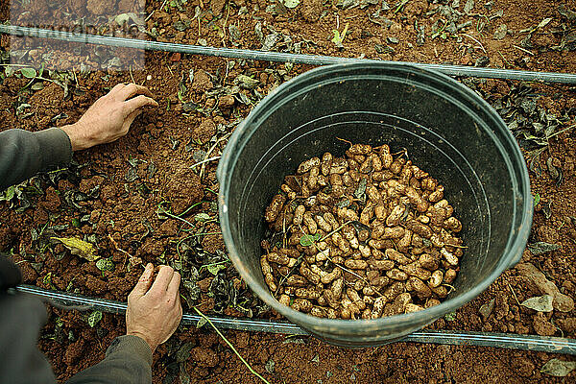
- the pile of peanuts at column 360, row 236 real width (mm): 296
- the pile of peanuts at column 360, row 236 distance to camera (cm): 85.5
